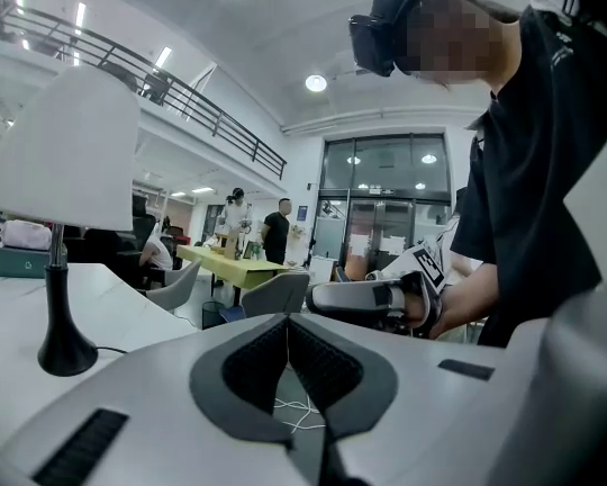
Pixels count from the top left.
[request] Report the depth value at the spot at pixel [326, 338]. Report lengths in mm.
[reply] Around 82 millimetres.
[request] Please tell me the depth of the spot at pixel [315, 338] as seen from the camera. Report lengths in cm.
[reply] Around 8.6 centimetres.
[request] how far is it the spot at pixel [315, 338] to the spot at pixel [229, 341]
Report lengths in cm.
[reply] Around 4.4 centimetres.
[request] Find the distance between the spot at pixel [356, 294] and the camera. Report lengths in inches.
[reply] Around 6.5 inches.
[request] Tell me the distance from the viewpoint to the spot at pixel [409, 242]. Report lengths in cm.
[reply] Around 414.2 centimetres.
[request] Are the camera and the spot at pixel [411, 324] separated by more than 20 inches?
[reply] No.
